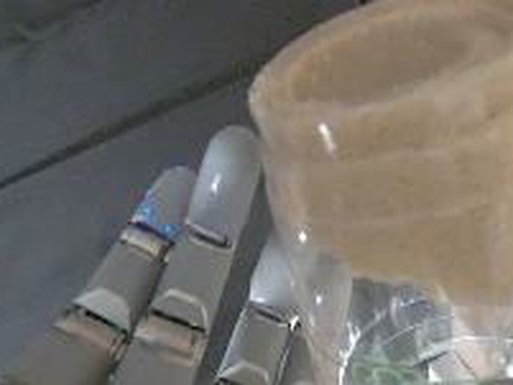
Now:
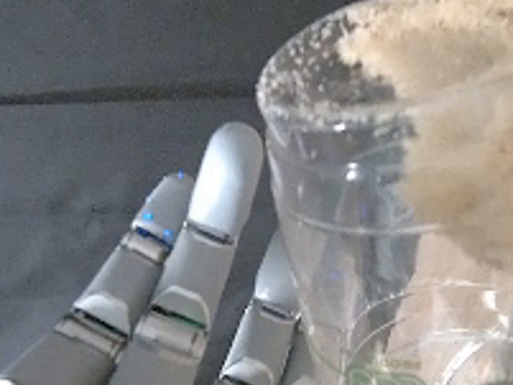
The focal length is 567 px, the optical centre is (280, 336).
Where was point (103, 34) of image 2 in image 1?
[96, 73]
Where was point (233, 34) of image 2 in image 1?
[211, 24]
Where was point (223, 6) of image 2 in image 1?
[194, 1]
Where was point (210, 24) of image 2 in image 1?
[187, 23]
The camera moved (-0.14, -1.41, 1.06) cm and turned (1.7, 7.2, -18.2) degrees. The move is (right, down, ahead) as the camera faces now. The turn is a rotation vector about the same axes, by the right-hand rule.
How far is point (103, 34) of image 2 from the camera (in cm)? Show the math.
Match in image 1: (96, 73)
Lens distortion: small, but non-square pixels can throw off triangulation
Depth by eye ≈ 43.3 cm
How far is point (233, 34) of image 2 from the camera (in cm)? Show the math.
Match in image 1: (211, 24)
Lens distortion: small, but non-square pixels can throw off triangulation
Depth by eye ≈ 45.6 cm
